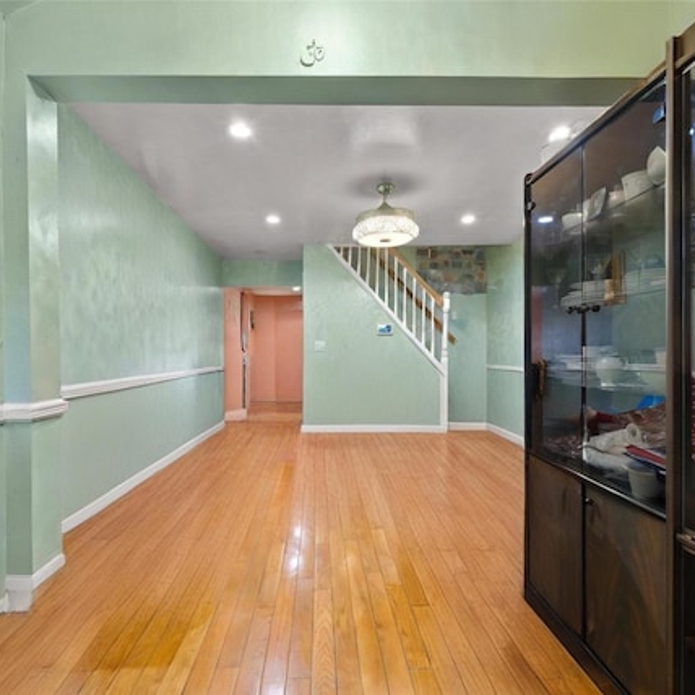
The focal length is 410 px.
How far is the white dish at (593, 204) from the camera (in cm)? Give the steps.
Edge pixels: (606, 187), (585, 221)
True span ≈ 15.4 cm
Span in the image = √((606 − 585)² + (221 − 187)²) = 40 px
Depth = focal length × true span / span in the image = 410 × 15.4 / 40 = 157.8 cm
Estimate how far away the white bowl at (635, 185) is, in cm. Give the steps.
Edge pixels: (623, 194), (651, 180)
True span ≈ 11.0 cm
Span in the image = √((651 − 623)² + (194 − 180)²) = 31 px
Depth = focal length × true span / span in the image = 410 × 11.0 / 31 = 145.5 cm
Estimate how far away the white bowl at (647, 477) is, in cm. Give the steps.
Edge pixels: (643, 462), (643, 501)
True span ≈ 12.5 cm
Span in the image = 501 − 462 = 39 px
Depth = focal length × true span / span in the image = 410 × 12.5 / 39 = 131.4 cm
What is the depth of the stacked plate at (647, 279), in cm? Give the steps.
Edge pixels: (624, 284), (665, 278)
True span ≈ 14.6 cm
Span in the image = √((665 − 624)² + (284 − 278)²) = 41 px
Depth = focal length × true span / span in the image = 410 × 14.6 / 41 = 146.0 cm
